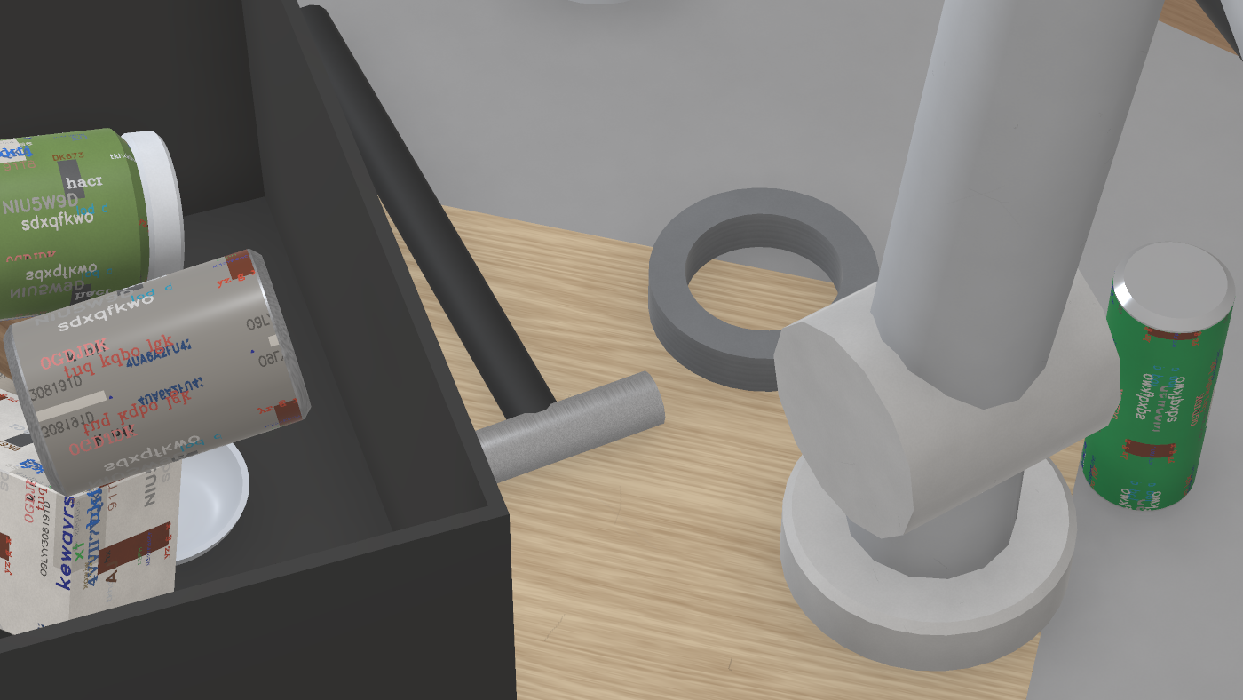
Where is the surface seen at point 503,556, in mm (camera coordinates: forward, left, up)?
(1222, 45, -78)

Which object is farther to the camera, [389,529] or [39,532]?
[389,529]

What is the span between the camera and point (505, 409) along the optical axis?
1.502 meters

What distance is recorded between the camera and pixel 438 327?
5.108ft

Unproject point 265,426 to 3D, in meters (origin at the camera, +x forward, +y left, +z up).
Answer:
(1.314, 0.145, -0.031)

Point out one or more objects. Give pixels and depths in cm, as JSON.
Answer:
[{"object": "jar", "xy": [84, 218], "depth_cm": 132.3}, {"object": "can", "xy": [155, 372], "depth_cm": 128.5}]

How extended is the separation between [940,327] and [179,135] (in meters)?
0.450

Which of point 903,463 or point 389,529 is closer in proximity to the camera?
point 903,463

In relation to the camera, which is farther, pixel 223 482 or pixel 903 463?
pixel 223 482

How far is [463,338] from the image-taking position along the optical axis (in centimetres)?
153.2

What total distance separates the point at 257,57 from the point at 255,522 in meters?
0.218

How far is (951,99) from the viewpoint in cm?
118.4

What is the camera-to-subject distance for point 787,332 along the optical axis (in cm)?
135.7

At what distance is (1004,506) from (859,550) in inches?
2.77

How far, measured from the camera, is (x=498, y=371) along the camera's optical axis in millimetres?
1508

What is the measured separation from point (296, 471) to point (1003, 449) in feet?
1.144

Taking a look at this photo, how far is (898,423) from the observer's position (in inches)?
51.40

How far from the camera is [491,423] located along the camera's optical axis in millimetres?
1518
